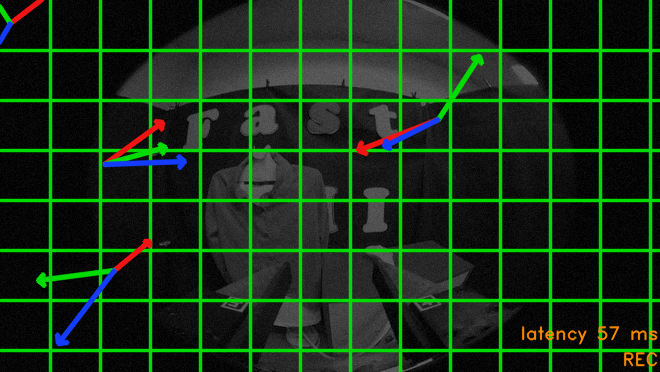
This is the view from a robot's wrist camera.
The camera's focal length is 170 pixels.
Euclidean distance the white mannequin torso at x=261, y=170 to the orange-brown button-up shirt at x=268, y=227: 208mm
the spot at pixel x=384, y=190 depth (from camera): 992mm
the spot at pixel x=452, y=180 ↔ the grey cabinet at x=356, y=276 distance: 862mm
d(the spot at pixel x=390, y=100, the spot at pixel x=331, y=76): 454mm
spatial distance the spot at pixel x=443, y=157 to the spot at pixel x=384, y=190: 483mm
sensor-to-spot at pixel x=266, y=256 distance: 493mm
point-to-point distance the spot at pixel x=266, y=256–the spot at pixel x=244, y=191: 251mm
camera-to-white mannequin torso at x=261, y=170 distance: 508mm
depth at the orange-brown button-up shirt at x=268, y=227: 495mm
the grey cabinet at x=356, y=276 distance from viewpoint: 478mm
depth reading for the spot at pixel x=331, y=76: 903mm
